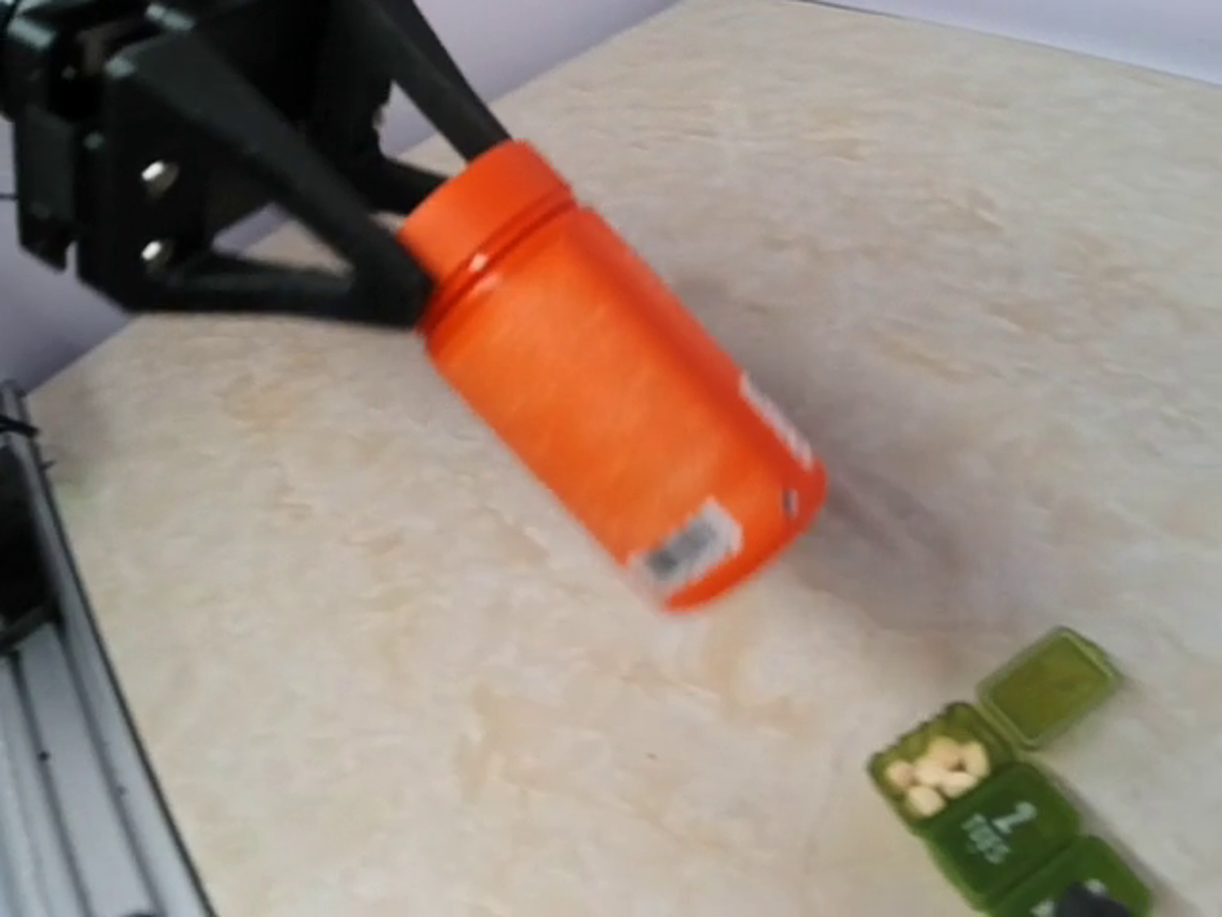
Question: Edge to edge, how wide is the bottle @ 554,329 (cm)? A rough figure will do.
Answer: Maybe 5 centimetres.

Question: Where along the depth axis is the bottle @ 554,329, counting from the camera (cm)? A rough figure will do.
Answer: About 20 centimetres.

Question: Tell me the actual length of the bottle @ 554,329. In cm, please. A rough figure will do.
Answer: Roughly 11 centimetres at its longest.

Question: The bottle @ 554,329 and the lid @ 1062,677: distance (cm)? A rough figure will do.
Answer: The distance is about 20 centimetres.

